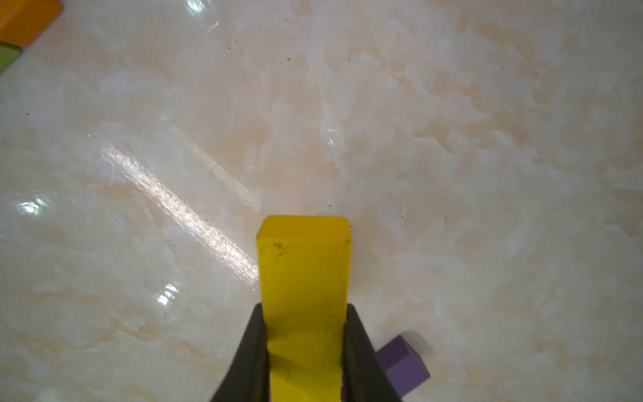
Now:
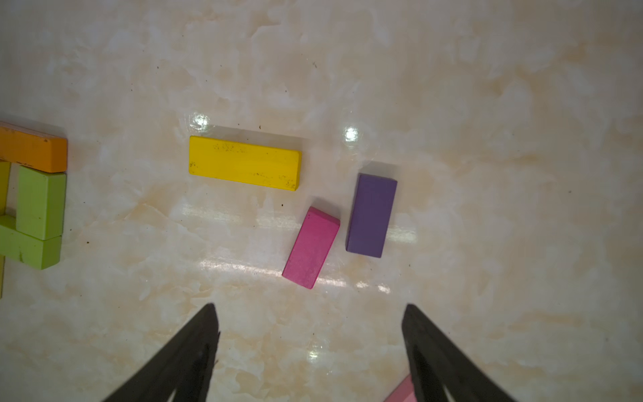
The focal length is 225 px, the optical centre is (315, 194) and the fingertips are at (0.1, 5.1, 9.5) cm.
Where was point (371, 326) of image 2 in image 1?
out of view
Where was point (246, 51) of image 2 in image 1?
[400, 145]
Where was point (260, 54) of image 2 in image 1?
[409, 162]
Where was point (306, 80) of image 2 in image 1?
[427, 225]
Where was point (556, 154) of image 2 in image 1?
out of view
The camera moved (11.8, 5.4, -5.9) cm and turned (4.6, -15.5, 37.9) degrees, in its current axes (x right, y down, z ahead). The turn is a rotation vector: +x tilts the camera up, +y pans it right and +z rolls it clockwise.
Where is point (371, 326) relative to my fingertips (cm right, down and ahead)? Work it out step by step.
In image 1: out of view, so can't triangulate
Estimated depth ≈ 21.2 cm
Right of the camera ≈ 5.3 cm
Down from the camera ≈ 11.6 cm
Offset = (right, down, depth) - fingertips = (5.3, 11.6, 21.2) - (0.1, 5.1, 9.5) = (5.2, 6.5, 11.7) cm
Between the fingers? no
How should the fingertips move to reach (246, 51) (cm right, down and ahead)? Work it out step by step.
In image 1: (400, 145)
Lens distortion: small
Corrected for the turn = (400, 145) rotated by (-4.6, 15.5, -37.9) degrees = (421, 91)
Shift in x = 421 - 246 = 175 px
Pixels from centre = 421 - 315 = 106 px
Depth = (focal length * move right - pixels from centre * move ahead) / shift = (225 * 11.8 - 106 * (-5.9)) / 175 = (2655 - (-625.4)) / 175 = 3280.4 / 175 = 18.7 cm
Right of the camera ≈ -5.7 cm
Down from the camera ≈ -11.1 cm
Offset = (right, down, depth) - fingertips = (-5.7, -11.1, 18.7) - (0.1, 5.1, 9.5) = (-5.8, -16.2, 9.2) cm
Between the fingers? no
